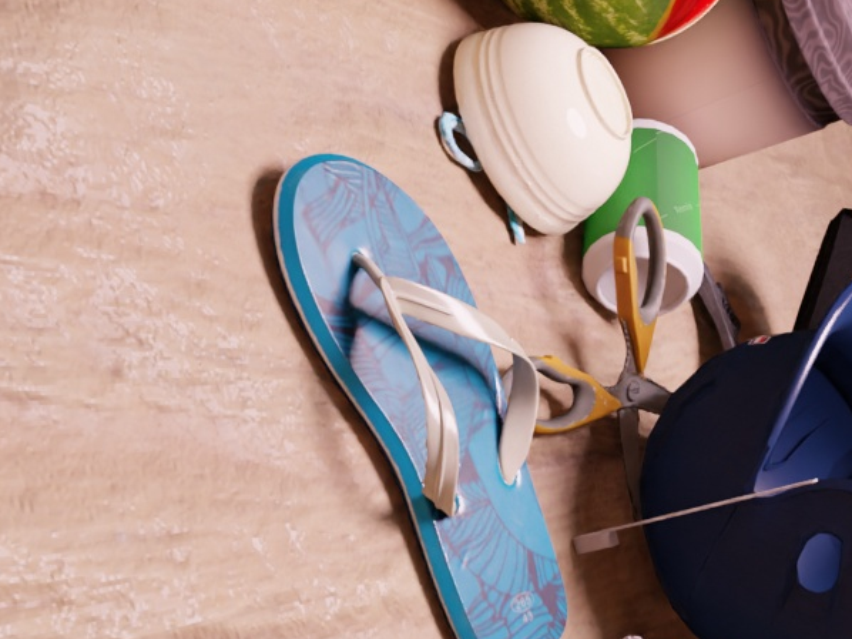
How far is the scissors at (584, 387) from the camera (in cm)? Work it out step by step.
Edges: (629, 205), (638, 513)
Physical span across the line of sight: about 20.5 cm
Apparent span = sqrt((638 - 629)^2 + (513 - 205)^2) = 308 px
Focal length: about 1310 px
Depth = focal length * physical span / apparent span = 1310 * 20.5 / 308 = 87.2 cm
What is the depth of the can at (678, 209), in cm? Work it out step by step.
Edges: (666, 124), (660, 313)
Physical span across the line of sight: about 14.1 cm
Apparent span = sqrt((666 - 660)^2 + (313 - 124)^2) = 189 px
Depth = focal length * physical span / apparent span = 1310 * 14.1 / 189 = 97.7 cm
